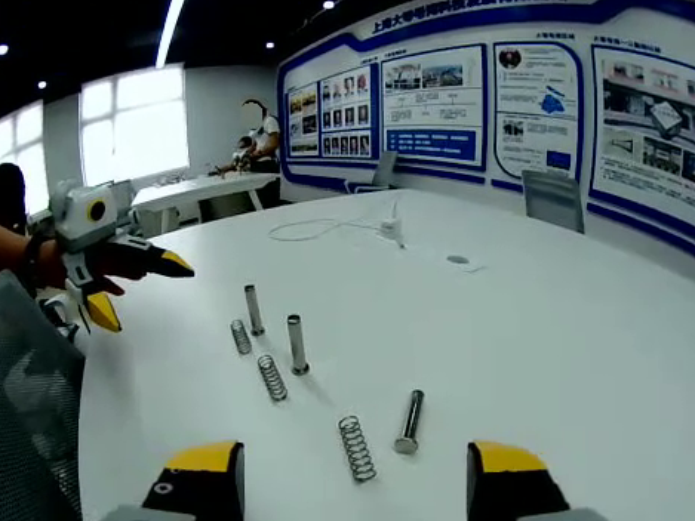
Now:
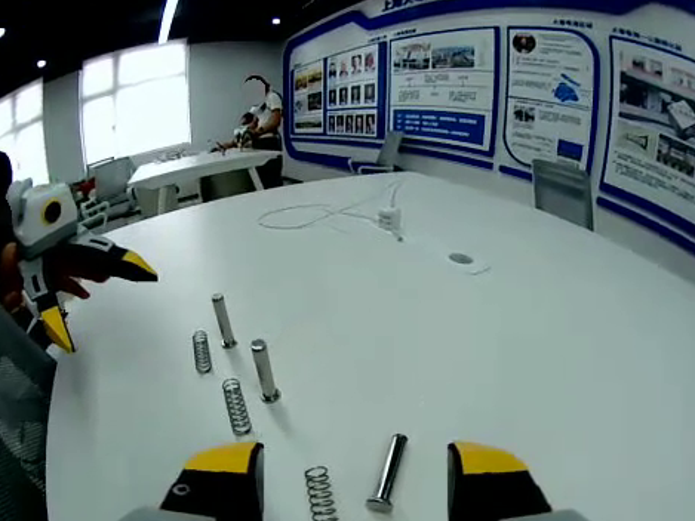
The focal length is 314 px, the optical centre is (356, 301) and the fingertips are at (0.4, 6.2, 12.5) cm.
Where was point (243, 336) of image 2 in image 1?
[270, 324]
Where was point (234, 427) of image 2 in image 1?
[272, 394]
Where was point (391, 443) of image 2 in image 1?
[412, 396]
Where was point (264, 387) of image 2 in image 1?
[296, 360]
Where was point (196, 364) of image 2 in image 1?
[237, 347]
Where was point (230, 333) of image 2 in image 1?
[259, 322]
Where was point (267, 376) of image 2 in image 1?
[299, 350]
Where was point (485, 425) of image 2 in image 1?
[492, 405]
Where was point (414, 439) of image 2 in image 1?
[428, 397]
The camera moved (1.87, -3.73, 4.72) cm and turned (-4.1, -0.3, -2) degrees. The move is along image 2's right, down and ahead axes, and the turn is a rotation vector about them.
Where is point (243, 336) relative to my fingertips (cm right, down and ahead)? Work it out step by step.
Same point in image 1: (270, 324)
Lens distortion: small
With the camera's turn undone = (270, 324) rotated by (4.1, 0.3, 2) degrees = (272, 299)
Parallax in y = 299 − 336 = -37 px
Pixels from centre = 299 − 301 = -2 px
Depth = (focal length × move down − pixels from centre × move ahead) ÷ parallax = (314 × (-3.73) − (-2) × 4.72) ÷ (-37) = (-1171.22 − (-9.44)) ÷ (-37) = -1161.78 ÷ (-37) = 31.4 cm
Right of the camera ≈ -11.9 cm
Down from the camera ≈ 3.7 cm
Offset = (right, down, depth) − fingertips = (-11.9, 3.7, 31.4) − (0.4, 6.2, 12.5) = (-12.3, -2.5, 18.9) cm
Between the fingers? no
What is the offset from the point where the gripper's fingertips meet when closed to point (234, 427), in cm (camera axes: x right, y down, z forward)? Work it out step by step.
Same point in image 1: (272, 394)
Lens distortion: too large to triangulate
Depth by eye ≈ 21.4 cm
Right of the camera ≈ -9.3 cm
Down from the camera ≈ 9.7 cm
Offset = (right, down, depth) − fingertips = (-9.3, 9.7, 21.4) − (0.4, 6.2, 12.5) = (-9.7, 3.5, 8.9) cm
Between the fingers? no
